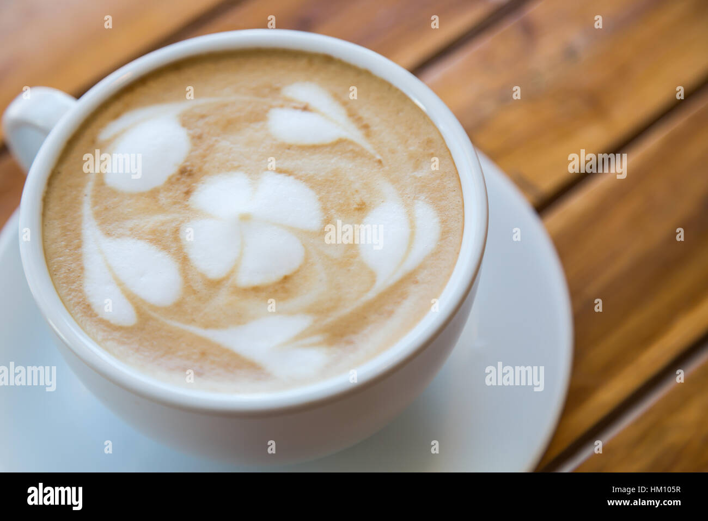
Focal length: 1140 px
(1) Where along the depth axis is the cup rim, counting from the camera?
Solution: The depth is 22.6 centimeters.
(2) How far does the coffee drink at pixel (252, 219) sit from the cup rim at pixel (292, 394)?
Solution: It's about 4.4 centimeters.
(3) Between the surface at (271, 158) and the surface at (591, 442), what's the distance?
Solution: My estimate is 10.3 centimeters.
